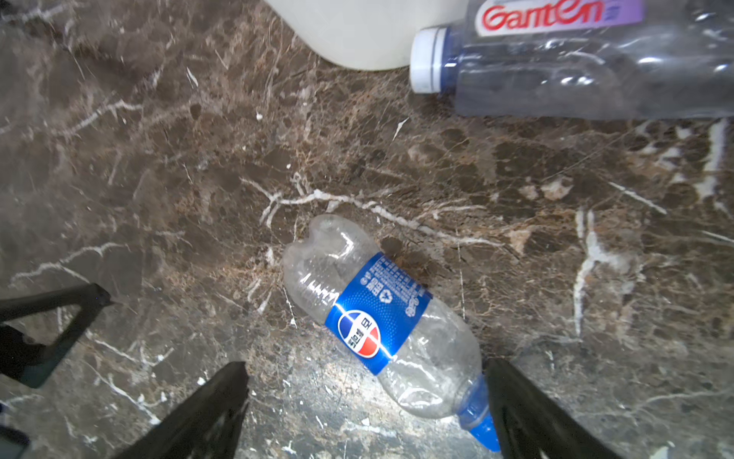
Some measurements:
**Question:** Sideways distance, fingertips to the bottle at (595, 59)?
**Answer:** The side offset from the fingertips to the bottle at (595, 59) works out to 10.3 cm to the right.

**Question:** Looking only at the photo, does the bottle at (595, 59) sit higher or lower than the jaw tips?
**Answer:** The bottle at (595, 59) is higher in the photo.

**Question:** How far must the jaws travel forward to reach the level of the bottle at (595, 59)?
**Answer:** The gripper's remaining advance to be level with the bottle at (595, 59) is 7.0 cm.

